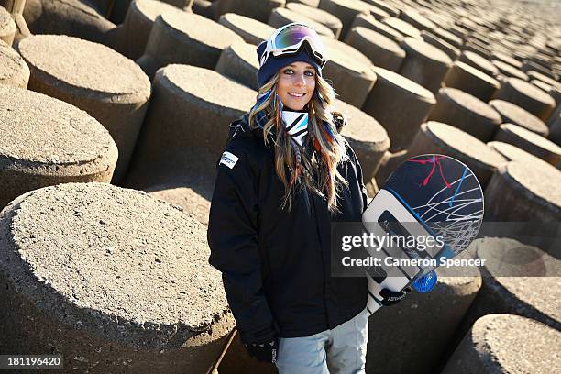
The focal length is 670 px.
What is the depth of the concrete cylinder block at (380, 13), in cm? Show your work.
Opposite edges: (368, 4), (390, 16)
Real size ≈ 34.8 cm
Size in pixels = sqrt((390 - 368)^2 + (16 - 4)^2) = 25 px
Distance = focal length * real size / size in pixels = 670 * 34.8 / 25 = 932.6 cm
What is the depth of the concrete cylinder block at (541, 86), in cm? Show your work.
Opposite edges: (531, 80), (552, 91)
Real size ≈ 35.7 cm
Size in pixels = sqrt((552 - 531)^2 + (91 - 80)^2) = 24 px
Distance = focal length * real size / size in pixels = 670 * 35.7 / 24 = 996.6 cm
